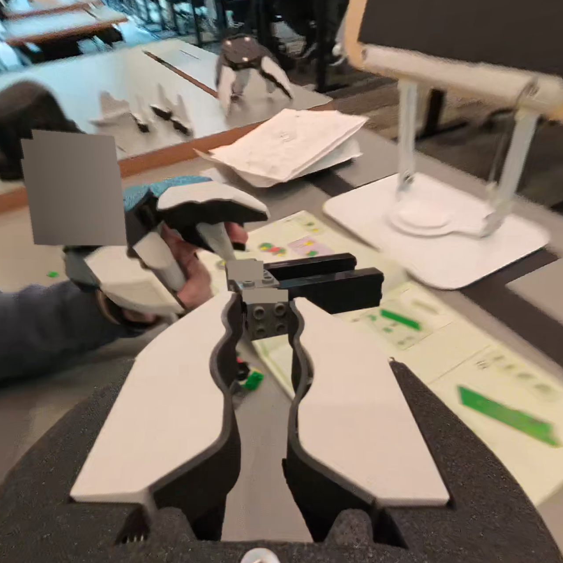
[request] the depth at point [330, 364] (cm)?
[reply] ~9.1 centimetres
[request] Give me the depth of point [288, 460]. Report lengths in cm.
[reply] ~7.2 centimetres
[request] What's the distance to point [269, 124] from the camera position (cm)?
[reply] ~66.7 centimetres
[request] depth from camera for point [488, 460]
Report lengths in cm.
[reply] ~6.7 centimetres
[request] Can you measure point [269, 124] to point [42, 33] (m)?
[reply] ~2.460 metres
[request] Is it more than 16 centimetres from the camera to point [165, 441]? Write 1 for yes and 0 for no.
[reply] 0
